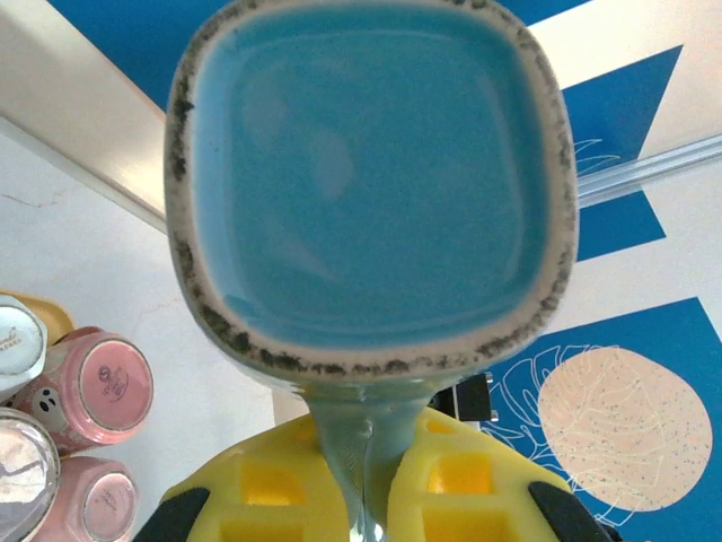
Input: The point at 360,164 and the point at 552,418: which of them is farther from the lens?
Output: point at 552,418
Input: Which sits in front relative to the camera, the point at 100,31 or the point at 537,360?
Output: point at 100,31
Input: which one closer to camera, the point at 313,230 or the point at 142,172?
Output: point at 313,230
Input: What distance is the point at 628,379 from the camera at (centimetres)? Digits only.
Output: 70.4
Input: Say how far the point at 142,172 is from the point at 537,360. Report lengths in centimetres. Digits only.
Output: 67.9
